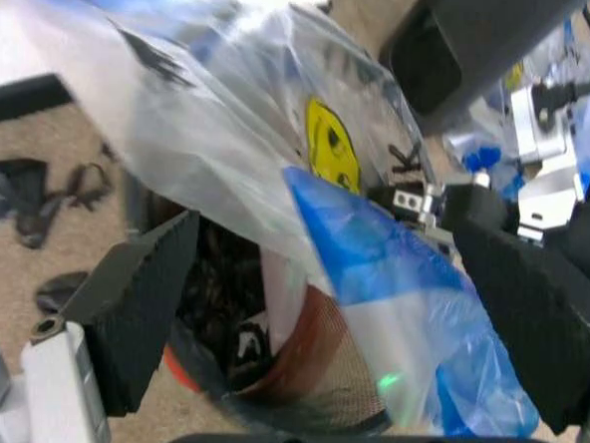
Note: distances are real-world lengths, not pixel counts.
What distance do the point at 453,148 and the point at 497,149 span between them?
9.6 centimetres

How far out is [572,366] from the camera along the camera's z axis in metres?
0.075

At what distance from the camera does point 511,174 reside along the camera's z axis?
0.745 metres

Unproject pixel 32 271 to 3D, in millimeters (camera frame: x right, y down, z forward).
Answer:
(-351, 51, 432)

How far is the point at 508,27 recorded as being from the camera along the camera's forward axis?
598 mm

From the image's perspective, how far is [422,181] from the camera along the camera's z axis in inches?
10.32

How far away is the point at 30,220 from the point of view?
44.2 cm

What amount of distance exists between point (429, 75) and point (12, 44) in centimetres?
72.5

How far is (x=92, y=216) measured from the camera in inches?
18.72

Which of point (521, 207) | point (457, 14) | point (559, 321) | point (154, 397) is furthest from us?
point (457, 14)

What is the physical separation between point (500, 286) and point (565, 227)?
0.439ft

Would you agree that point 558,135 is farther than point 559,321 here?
Yes

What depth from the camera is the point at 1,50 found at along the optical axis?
0.383 meters

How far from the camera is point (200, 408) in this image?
46.9 centimetres

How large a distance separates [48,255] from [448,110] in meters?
0.793

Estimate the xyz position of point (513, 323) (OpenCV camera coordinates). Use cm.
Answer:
(6.5, 2.3, 9.4)

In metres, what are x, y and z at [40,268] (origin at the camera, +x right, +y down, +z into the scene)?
(-0.344, 0.048, 0.436)

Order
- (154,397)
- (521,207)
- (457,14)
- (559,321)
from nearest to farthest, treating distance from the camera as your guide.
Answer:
(559,321)
(521,207)
(154,397)
(457,14)

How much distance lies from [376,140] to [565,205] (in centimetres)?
13.4

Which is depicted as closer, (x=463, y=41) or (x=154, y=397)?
(x=154, y=397)

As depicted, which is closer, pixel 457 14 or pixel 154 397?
pixel 154 397

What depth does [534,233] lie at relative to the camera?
197 millimetres

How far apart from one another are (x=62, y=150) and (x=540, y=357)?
1.898 feet
